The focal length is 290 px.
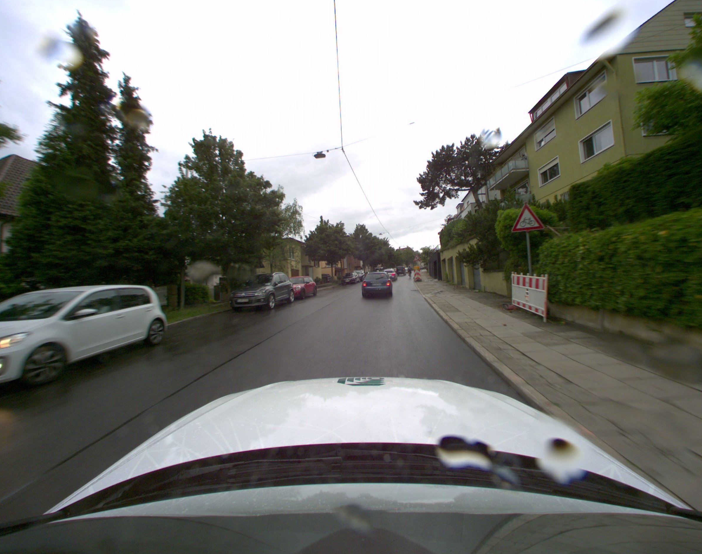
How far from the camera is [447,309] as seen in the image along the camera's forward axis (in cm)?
917

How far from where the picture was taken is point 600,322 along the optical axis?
215 inches

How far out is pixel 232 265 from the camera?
17.3 meters

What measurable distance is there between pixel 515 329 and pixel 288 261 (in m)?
28.2

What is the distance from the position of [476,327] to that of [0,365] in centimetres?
808

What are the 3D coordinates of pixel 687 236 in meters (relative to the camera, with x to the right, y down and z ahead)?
(4.42, -0.53, 3.64)

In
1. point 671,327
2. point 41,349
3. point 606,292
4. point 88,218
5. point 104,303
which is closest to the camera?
point 671,327

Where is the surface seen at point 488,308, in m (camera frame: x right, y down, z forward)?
(4.25, 0.94, 8.72)

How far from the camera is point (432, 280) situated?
27798 mm

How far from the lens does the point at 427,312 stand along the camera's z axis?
9.37m

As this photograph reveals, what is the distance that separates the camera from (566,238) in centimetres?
630

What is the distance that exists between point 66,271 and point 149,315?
8299mm

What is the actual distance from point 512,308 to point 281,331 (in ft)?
21.2

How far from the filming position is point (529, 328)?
600cm

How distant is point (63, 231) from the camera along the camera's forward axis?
11.4 metres

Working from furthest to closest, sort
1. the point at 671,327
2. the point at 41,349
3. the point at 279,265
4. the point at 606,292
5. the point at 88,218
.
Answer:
the point at 279,265, the point at 88,218, the point at 606,292, the point at 41,349, the point at 671,327

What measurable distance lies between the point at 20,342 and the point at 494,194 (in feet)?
44.9

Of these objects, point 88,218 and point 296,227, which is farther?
point 296,227

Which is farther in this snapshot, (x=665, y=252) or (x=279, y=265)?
(x=279, y=265)

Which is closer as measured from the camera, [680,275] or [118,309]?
[680,275]

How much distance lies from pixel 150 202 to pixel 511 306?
16475 mm

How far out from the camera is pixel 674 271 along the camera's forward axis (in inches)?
153

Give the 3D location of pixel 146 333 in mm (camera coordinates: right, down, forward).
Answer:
(-4600, 1247, 6608)
